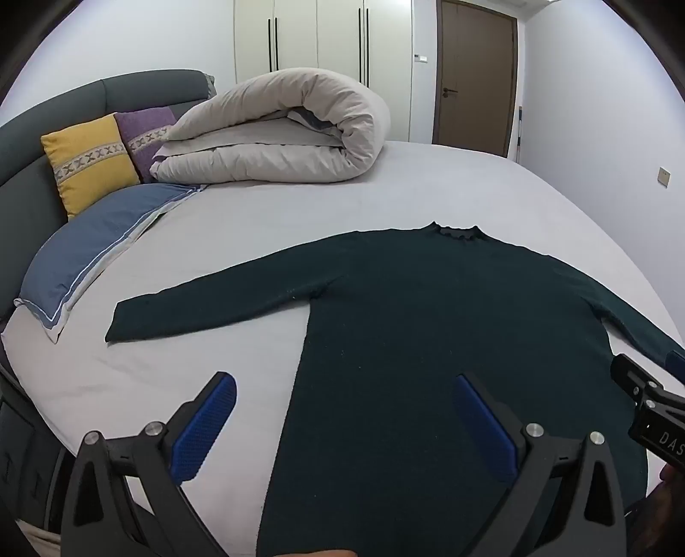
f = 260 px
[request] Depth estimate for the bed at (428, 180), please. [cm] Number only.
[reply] 72.8
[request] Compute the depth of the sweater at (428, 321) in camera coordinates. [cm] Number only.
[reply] 31.1
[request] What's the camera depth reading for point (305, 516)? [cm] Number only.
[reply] 15.7
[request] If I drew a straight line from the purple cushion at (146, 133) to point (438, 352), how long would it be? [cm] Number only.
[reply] 132.4
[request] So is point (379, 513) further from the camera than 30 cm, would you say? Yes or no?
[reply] No
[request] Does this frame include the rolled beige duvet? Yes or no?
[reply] Yes
